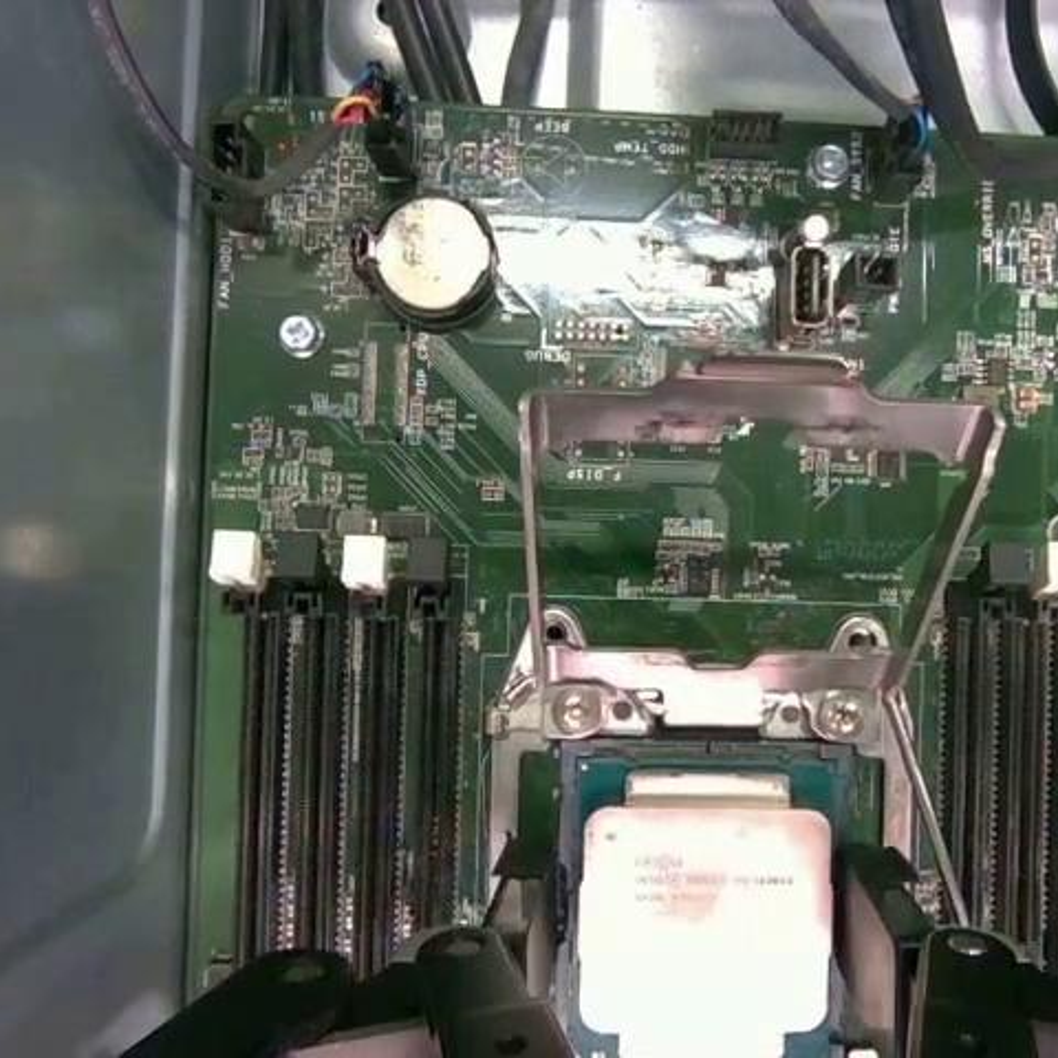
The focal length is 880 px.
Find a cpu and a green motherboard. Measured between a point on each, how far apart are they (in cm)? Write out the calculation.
Cpu: pixel (706, 904), depth ≈ 15.0 cm
Green motherboard: pixel (673, 508), depth ≈ 16.0 cm
Difference across the image ≈ 6.9 cm
Depth difference = 16.0 − 15.0 = 1.0 cm
Distance = √(difference across the image² + depth difference²) = √(6.9² + 1.0²) = 7.0 cm
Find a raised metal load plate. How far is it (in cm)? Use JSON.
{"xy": [752, 419], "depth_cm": 16.1}
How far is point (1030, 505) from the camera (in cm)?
16.3
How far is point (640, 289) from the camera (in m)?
0.160
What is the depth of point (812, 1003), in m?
0.150
